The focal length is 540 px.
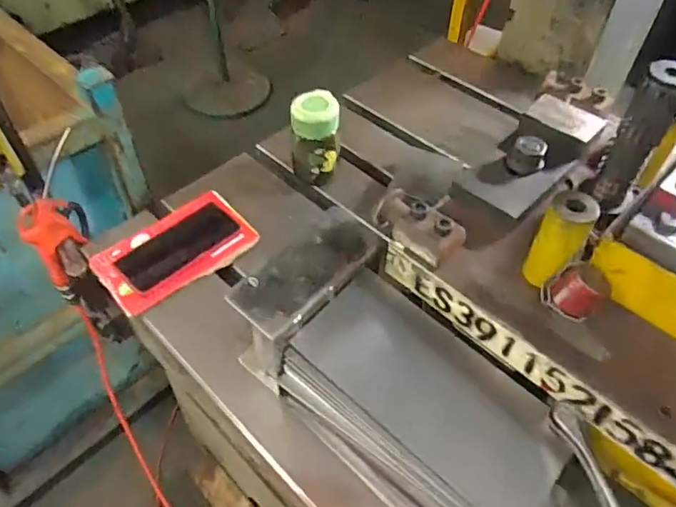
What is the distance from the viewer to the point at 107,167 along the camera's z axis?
1028 millimetres

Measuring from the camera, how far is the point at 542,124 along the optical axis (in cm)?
64.3

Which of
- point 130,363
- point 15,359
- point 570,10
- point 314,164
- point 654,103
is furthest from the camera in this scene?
point 130,363

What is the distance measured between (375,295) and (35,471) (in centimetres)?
126.1

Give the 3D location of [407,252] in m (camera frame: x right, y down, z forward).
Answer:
(0.072, -0.001, 0.563)

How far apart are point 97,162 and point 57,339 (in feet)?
1.32

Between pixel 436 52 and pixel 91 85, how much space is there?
64.7 centimetres

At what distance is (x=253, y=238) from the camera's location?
742mm

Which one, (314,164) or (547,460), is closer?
(547,460)

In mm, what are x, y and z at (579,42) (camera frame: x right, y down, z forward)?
(409, -358, 931)

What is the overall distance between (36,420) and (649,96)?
1.38 meters

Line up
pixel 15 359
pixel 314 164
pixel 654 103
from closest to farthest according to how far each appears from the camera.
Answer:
pixel 654 103 < pixel 314 164 < pixel 15 359

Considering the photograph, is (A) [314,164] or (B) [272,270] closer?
(B) [272,270]

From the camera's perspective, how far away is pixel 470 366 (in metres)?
0.53

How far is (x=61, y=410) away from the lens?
1323mm

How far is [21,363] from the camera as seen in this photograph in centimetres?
111.7

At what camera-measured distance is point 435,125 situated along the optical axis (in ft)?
3.20

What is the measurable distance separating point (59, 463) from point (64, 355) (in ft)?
1.36

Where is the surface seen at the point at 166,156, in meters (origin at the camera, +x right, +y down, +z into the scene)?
(-0.496, -0.280, 1.556)

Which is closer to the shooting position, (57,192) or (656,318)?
(656,318)

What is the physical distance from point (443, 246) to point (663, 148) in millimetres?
283

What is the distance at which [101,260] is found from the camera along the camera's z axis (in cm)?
70.8

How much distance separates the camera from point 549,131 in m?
0.64
